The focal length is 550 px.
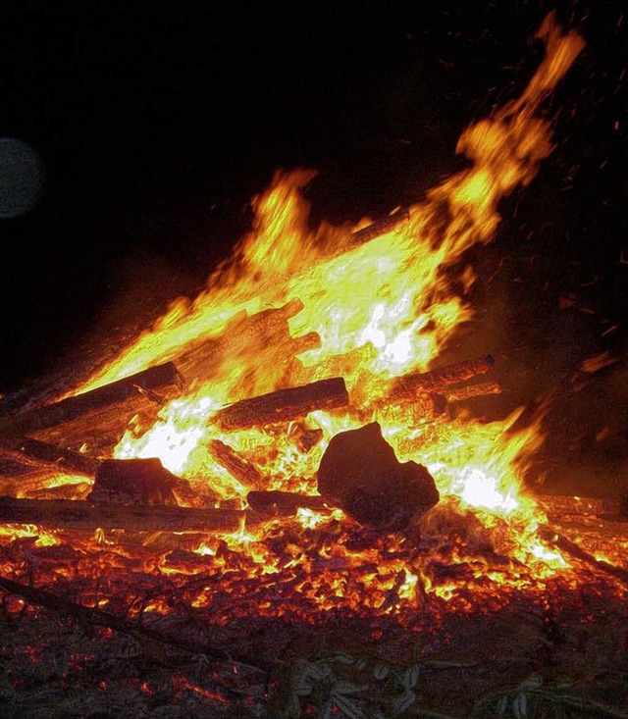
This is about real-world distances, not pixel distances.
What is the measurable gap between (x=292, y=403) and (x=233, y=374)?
3.46 feet

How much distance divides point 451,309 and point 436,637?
440 centimetres

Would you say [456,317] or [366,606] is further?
[456,317]

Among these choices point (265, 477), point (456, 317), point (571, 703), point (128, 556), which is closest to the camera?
point (571, 703)

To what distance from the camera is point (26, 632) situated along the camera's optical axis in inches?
122

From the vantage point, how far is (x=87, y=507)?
13.3 feet

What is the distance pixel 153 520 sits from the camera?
397cm

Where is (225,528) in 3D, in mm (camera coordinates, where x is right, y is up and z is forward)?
(-661, -1257, 4070)

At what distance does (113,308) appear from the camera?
779 centimetres

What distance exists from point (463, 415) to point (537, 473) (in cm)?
186

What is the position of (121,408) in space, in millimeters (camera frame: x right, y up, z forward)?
(-1743, -444, 4941)

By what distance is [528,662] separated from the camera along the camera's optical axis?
2.95 metres

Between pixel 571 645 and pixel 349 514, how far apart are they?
164cm

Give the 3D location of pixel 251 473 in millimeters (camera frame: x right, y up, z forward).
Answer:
(-556, -1015, 4875)

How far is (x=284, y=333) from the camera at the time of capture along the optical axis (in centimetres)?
593

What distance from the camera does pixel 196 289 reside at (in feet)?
22.8

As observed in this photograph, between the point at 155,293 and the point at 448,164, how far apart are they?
15.7ft

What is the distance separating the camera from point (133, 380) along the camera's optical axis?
191 inches

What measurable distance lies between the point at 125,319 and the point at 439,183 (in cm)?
486

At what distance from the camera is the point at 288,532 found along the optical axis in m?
4.18

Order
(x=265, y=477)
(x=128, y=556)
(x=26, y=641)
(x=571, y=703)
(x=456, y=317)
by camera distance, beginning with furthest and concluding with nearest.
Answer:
(x=456, y=317) → (x=265, y=477) → (x=128, y=556) → (x=26, y=641) → (x=571, y=703)

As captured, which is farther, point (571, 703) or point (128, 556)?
point (128, 556)
